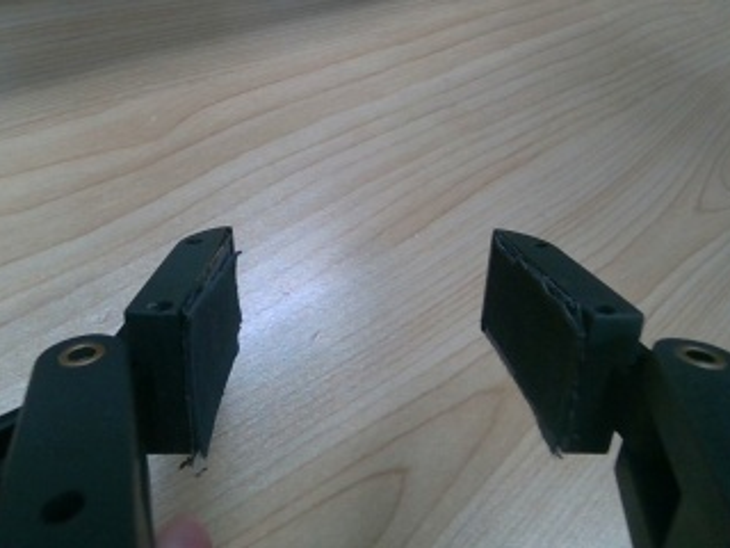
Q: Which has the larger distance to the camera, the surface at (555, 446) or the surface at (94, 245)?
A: surface at (94, 245)
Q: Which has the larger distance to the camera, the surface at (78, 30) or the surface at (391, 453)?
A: surface at (78, 30)
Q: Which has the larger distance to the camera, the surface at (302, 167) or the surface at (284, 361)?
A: surface at (302, 167)
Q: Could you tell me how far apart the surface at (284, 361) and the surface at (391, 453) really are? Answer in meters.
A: 0.036
